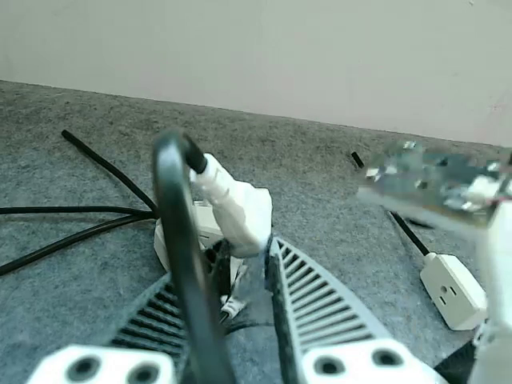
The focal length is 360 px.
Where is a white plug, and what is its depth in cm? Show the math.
Location: (456, 292)
Edges: (434, 301), (474, 277)
Size in the image = sqrt((474 - 434)^2 + (301 - 277)^2) = 47 px
Physical size: about 3.2 cm
Depth = focal length * physical size / size in the image = 360 * 3.2 / 47 = 24.5 cm
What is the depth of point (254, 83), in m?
0.382
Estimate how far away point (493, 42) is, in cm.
37.7
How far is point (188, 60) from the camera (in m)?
0.356
